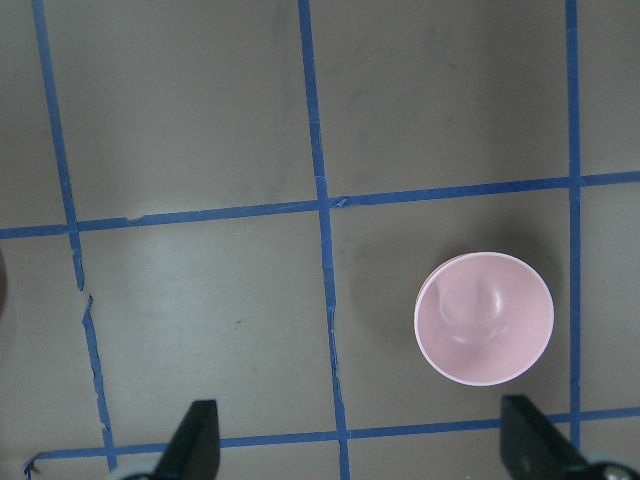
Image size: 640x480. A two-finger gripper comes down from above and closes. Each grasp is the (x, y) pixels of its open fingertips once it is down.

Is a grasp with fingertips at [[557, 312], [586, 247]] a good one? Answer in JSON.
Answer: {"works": false, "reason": "misses"}

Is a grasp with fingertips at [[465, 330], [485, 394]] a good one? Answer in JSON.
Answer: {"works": true}

